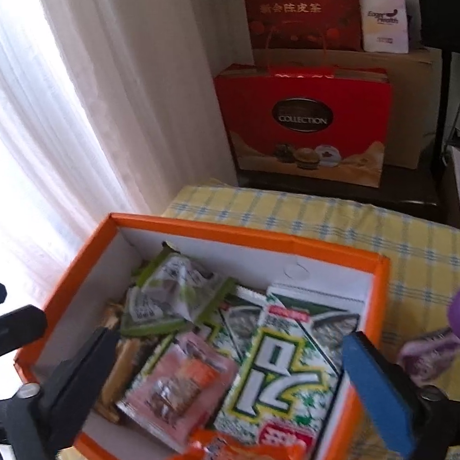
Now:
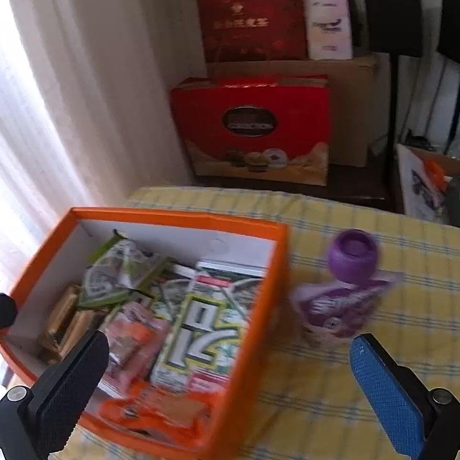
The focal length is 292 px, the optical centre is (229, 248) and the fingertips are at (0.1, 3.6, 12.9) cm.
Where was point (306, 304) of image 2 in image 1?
[414, 358]
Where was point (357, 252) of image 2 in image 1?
out of view
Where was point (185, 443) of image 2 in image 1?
out of view
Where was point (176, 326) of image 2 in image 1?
[246, 367]
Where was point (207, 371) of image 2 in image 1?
[283, 420]
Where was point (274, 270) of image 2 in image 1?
[372, 310]
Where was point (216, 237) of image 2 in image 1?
[296, 263]
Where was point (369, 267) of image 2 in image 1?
out of view
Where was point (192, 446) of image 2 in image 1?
out of view
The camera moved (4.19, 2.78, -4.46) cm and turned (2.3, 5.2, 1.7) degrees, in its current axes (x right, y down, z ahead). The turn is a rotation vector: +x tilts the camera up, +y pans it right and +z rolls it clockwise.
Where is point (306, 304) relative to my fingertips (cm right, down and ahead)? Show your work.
Match in image 1: (414, 358)
Lens distortion: too large to triangulate
Estimated depth ~ 18.2 cm
Right of the camera ~ 5.0 cm
Down from the camera ~ 3.7 cm
From the fingertips = (right, down, depth) - fingertips = (5.0, 3.7, 18.2) - (0.1, 3.6, 12.9) = (4.9, 0.1, 5.3) cm
Is that point where the fingertips would close? no
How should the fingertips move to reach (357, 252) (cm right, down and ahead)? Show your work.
Match in image 1: out of view, so can't triangulate
Estimated depth ~ 14.7 cm
Right of the camera ~ 6.9 cm
Down from the camera ~ 0.2 cm
From the fingertips = (right, down, depth) - fingertips = (6.9, 0.2, 14.7) - (0.1, 3.6, 12.9) = (6.8, -3.4, 1.8) cm
Is that point where the fingertips would close? no
